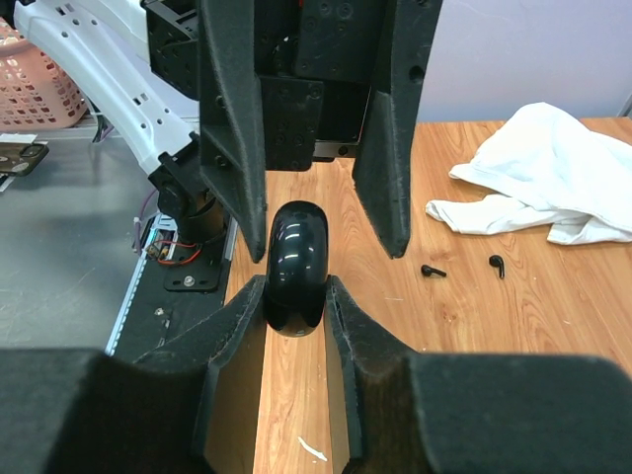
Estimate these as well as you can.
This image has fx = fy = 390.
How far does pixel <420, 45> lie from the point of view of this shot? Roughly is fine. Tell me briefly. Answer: The camera sees pixel <420, 45> at a depth of 17 centimetres.
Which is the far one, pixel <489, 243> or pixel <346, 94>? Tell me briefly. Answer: For pixel <489, 243> versus pixel <346, 94>, the deeper object is pixel <489, 243>.
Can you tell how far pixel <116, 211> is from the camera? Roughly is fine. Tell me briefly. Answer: The z-distance from the camera to pixel <116, 211> is 59 centimetres.
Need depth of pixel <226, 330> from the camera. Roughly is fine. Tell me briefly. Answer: Pixel <226, 330> has a depth from the camera of 9 centimetres.
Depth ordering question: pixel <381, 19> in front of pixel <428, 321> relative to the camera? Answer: yes
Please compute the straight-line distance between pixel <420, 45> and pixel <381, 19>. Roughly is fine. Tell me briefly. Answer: Straight-line distance, pixel <420, 45> to pixel <381, 19>: 2 centimetres.
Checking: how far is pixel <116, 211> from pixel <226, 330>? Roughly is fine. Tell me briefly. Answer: Straight-line distance, pixel <116, 211> to pixel <226, 330>: 58 centimetres.
